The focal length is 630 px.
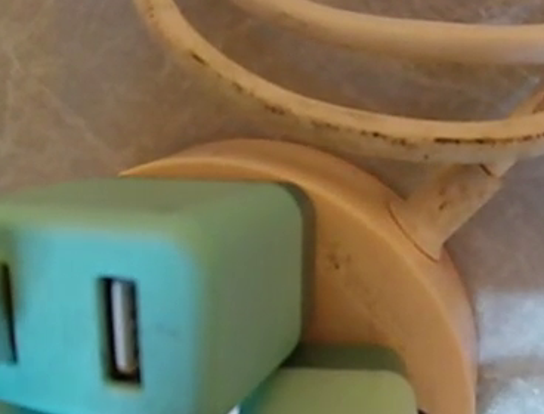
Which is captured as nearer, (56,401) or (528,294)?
(56,401)

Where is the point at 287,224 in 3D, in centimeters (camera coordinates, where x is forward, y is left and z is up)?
(9.4, -0.2, -0.3)

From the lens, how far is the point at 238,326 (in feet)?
0.239

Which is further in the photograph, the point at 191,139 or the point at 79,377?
the point at 191,139

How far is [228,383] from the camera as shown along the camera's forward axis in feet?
0.232

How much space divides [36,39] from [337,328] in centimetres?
10.4

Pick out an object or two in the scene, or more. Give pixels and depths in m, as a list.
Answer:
- bigger teal plug (148, 303): 0.064 m

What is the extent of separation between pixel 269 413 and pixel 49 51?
0.108m

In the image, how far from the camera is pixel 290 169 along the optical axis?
0.110 metres

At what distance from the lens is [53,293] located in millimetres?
67

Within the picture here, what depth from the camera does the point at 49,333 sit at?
67mm

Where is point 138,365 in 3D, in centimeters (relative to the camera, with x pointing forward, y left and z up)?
(6.7, 1.5, -1.8)

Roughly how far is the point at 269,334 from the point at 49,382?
0.105 feet

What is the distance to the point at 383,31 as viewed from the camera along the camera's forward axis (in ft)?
0.342

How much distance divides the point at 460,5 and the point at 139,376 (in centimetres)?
9.3

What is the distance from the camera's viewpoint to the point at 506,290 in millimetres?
125

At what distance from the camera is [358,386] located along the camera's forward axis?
0.301 ft

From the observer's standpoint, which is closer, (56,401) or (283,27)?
(56,401)
